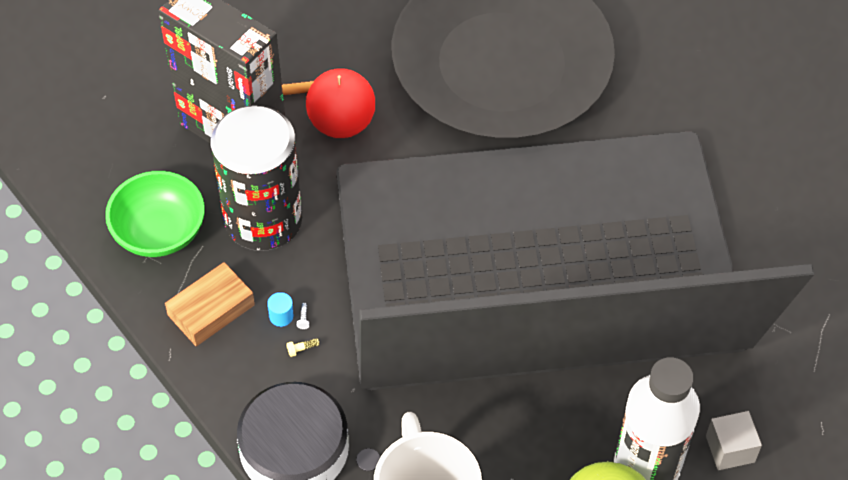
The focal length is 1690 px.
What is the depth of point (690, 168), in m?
1.455
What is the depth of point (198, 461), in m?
2.289
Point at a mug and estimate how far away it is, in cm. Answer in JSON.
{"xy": [426, 456], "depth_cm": 123.6}
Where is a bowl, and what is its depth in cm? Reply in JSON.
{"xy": [155, 213], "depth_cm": 143.6}
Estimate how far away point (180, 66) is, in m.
1.408
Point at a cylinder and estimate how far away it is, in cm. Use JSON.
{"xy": [280, 309], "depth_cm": 136.7}
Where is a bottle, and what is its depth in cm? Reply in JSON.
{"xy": [659, 421], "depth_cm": 121.2}
